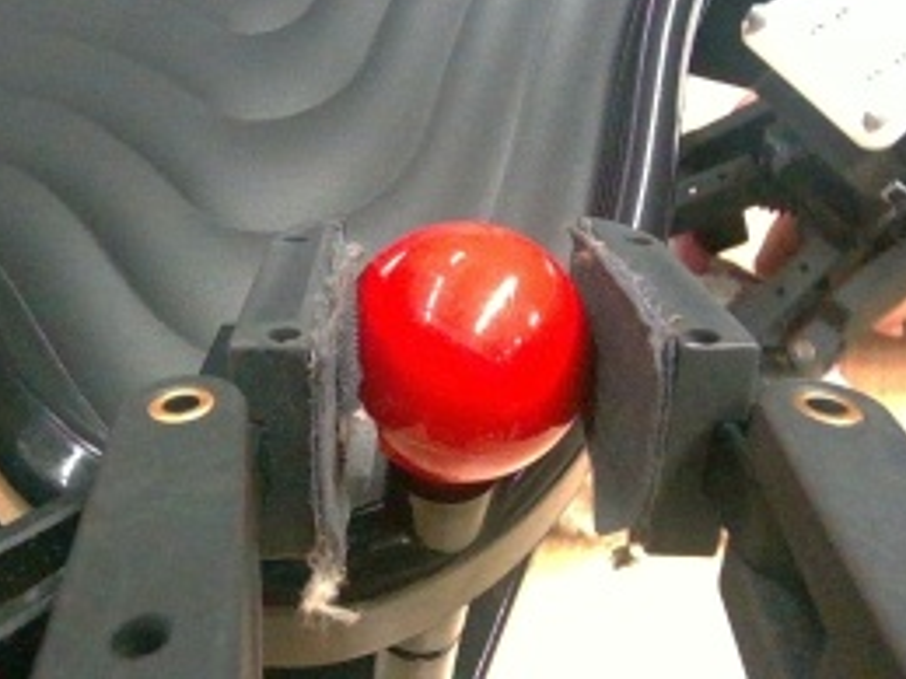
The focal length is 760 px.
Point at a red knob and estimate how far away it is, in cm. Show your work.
Location: (470, 348)
Edges: (362, 351), (582, 351)
Size in the image = 582 - 362 = 220 px
True size ≈ 2.7 cm
Depth = focal length · true size / size in the image = 760 · 2.7 / 220 = 9.3 cm
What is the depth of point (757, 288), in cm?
23.8
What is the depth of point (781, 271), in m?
0.233
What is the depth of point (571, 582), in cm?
21.9
